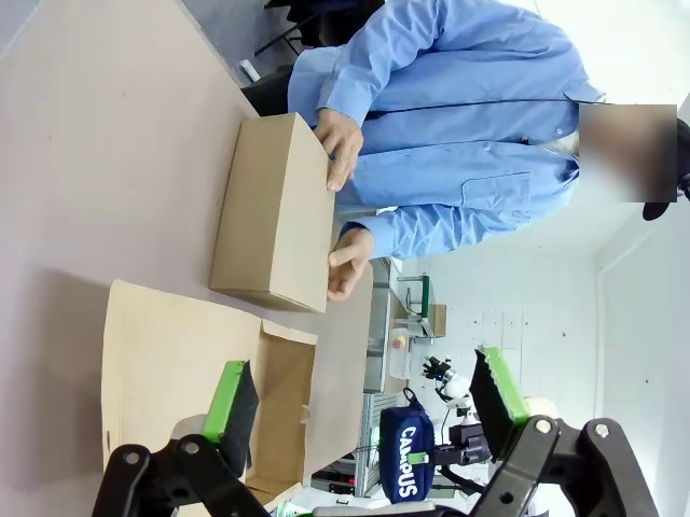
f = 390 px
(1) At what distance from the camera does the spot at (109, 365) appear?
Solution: Maybe 0.23 m.
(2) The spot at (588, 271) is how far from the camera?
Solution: Approximately 3.66 m.
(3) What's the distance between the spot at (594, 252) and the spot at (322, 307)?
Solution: Just about 4.18 m.
